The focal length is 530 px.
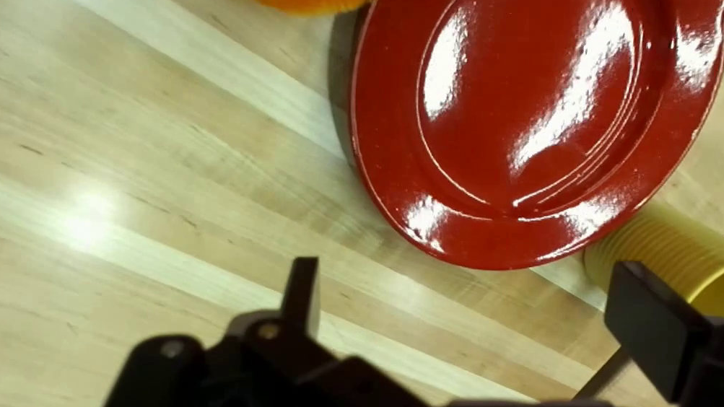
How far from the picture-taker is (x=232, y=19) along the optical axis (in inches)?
11.45

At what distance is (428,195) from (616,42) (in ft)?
0.52

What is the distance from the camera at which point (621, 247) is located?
0.39 metres

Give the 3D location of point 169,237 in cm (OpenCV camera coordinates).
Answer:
(-12.1, 2.1, 33.3)

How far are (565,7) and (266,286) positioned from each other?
0.27m

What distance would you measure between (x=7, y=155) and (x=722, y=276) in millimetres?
474

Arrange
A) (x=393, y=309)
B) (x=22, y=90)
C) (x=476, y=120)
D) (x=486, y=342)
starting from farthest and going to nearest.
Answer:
(x=486, y=342)
(x=393, y=309)
(x=476, y=120)
(x=22, y=90)

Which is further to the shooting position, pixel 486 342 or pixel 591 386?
pixel 591 386

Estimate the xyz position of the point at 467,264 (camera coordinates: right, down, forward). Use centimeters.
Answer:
(7.5, 4.4, 37.5)

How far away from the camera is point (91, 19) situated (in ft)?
0.90

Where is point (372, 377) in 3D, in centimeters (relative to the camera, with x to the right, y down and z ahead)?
(0.2, 3.0, 9.1)

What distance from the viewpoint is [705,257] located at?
34.3cm

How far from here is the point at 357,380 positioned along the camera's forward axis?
0.295 ft

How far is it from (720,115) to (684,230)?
10.4 centimetres

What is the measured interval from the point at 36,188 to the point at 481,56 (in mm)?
272

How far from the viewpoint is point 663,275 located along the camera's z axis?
0.36m

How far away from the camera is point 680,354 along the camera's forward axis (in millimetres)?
123

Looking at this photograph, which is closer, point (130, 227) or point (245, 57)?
point (245, 57)

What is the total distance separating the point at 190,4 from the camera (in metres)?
0.28

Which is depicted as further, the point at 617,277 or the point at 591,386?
the point at 591,386

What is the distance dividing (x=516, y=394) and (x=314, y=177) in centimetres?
29.7

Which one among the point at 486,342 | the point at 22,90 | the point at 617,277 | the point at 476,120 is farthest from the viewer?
the point at 486,342

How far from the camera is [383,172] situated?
1.099ft
